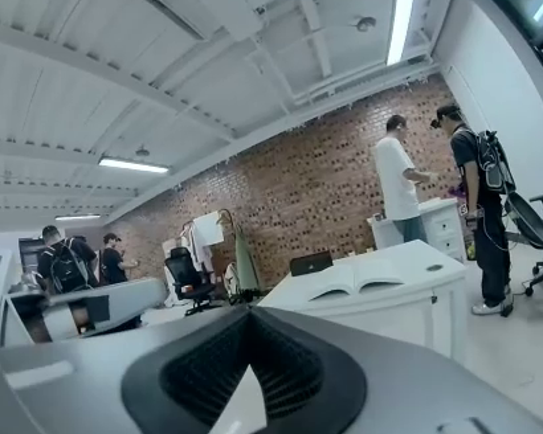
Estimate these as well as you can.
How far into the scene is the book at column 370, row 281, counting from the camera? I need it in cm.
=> 62.3
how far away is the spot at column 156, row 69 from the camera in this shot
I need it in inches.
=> 59.3
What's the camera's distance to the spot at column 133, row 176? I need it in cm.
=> 359.0
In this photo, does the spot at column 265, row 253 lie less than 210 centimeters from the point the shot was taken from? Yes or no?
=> No
